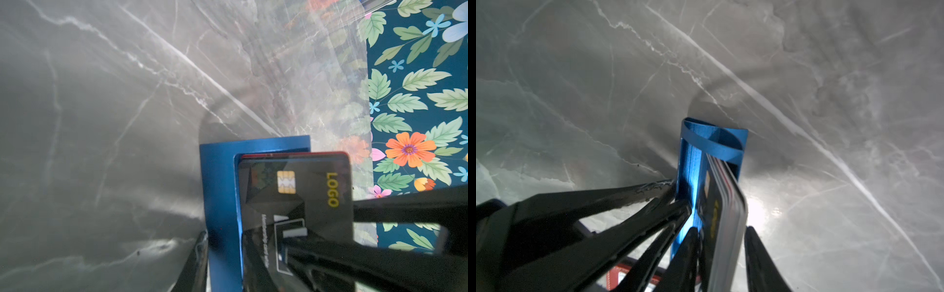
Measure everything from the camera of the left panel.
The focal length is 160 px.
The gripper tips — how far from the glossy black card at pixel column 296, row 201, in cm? About 4.4 cm.
